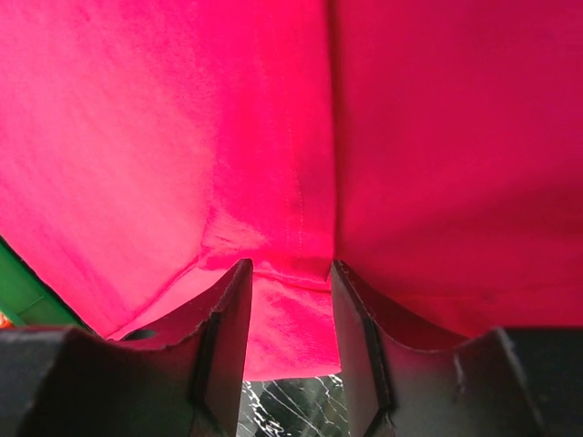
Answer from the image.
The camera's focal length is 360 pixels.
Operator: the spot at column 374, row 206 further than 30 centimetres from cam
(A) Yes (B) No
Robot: B
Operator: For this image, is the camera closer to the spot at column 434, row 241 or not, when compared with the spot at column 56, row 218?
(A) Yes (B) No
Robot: A
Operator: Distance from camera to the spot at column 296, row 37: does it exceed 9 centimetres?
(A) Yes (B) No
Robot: A
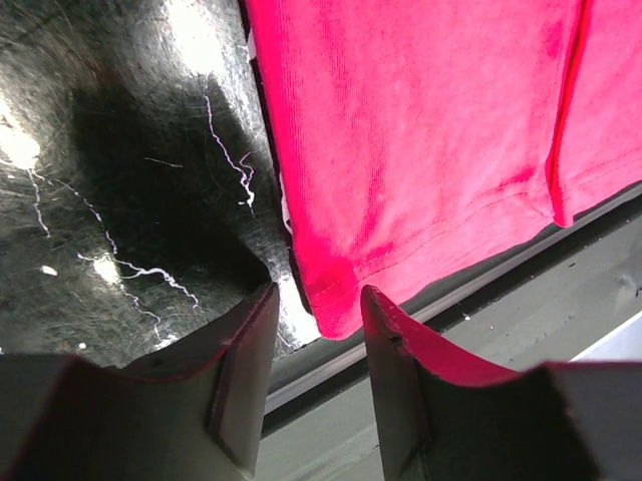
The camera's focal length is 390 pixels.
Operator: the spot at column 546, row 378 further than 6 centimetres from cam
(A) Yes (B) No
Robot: B
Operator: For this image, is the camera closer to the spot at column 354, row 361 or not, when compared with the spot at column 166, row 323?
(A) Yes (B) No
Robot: B
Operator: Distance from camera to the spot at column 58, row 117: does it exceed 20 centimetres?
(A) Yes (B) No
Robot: B
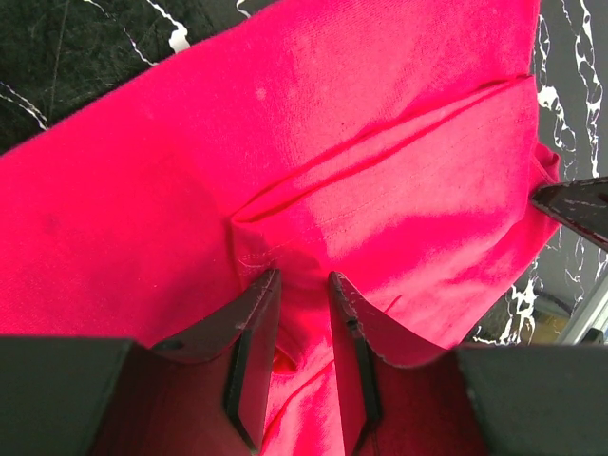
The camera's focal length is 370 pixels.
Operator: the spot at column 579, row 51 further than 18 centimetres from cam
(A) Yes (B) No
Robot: A
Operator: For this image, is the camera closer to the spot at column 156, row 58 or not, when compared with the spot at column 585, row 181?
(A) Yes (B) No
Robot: A
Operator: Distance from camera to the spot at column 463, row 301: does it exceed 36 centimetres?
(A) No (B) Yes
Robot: A
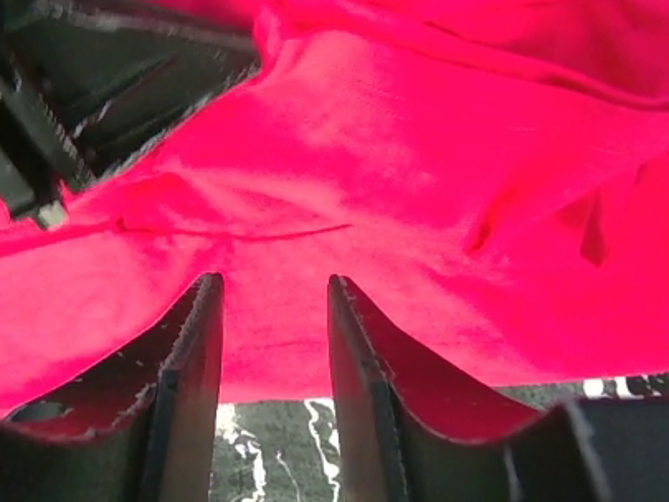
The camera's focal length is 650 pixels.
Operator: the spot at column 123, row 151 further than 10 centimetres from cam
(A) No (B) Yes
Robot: B
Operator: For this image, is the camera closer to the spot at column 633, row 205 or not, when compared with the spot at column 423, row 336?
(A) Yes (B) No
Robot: A
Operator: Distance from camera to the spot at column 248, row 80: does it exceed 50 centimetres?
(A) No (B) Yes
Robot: A
